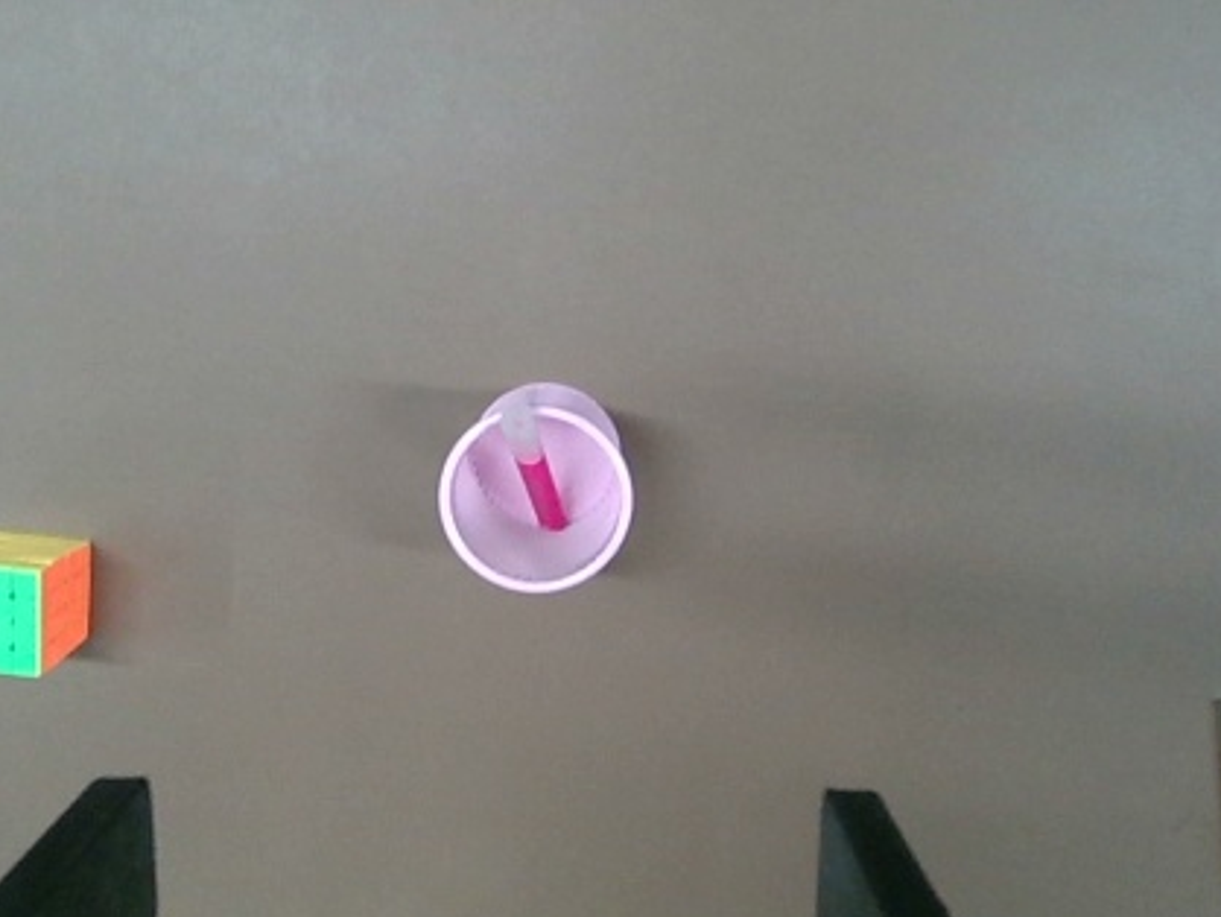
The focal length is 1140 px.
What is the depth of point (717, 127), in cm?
58.5
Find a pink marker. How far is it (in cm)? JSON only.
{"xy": [521, 419], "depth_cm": 52.2}
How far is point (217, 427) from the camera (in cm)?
62.6
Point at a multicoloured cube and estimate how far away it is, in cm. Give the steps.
Location: (7, 591)
Edges: (7, 672), (12, 532)
Span in the image = √((12 - 7)² + (672 - 532)²) = 140 px
Real span ≈ 7.8 cm
Depth = focal length · real span / span in the image = 1140 · 7.8 / 140 = 63.5 cm
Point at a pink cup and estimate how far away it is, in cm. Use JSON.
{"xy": [486, 518], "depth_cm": 59.1}
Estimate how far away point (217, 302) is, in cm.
61.3
